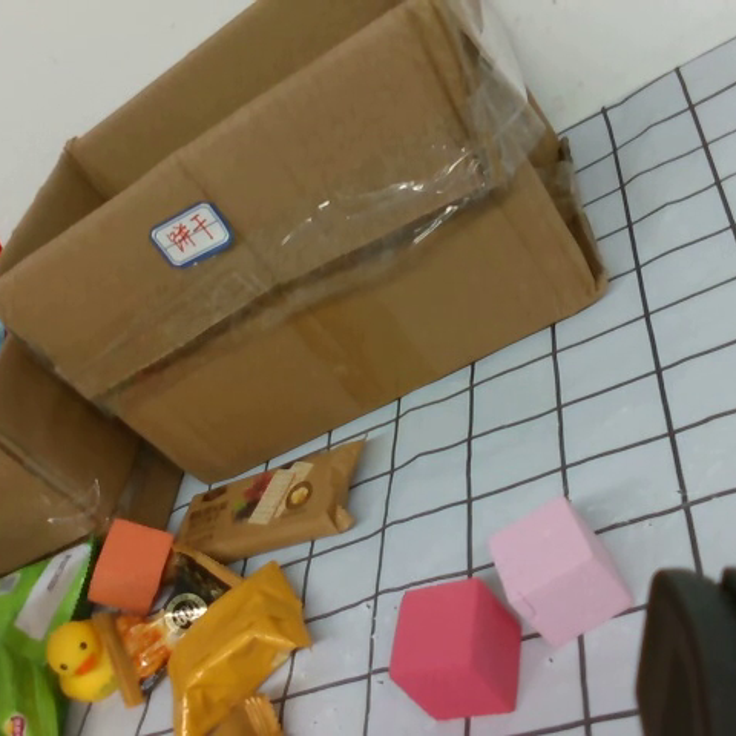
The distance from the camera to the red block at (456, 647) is 13.5 inches.
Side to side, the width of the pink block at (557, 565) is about 1.7 inches.
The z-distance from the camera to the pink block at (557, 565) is 13.5 inches.
